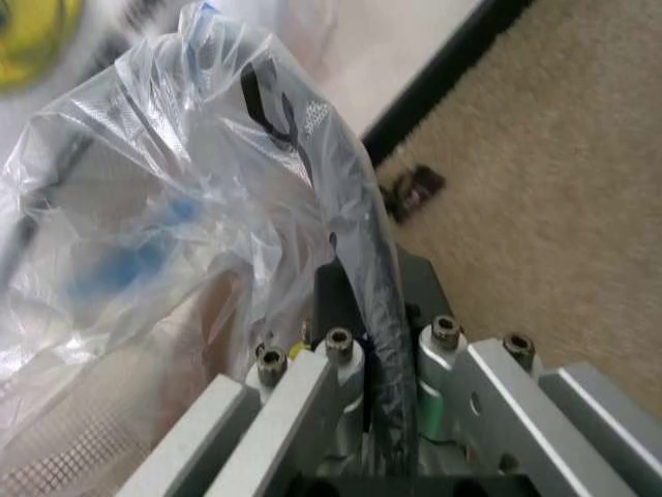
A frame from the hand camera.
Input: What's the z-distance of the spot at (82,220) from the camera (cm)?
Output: Around 16.8 cm.
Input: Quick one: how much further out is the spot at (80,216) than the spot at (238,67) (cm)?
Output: Around 5.2 cm.
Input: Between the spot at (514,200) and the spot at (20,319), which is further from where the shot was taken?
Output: The spot at (514,200).
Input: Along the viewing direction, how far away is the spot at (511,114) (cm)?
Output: Around 37.7 cm.
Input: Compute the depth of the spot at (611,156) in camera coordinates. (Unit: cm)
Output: Around 31.2 cm.
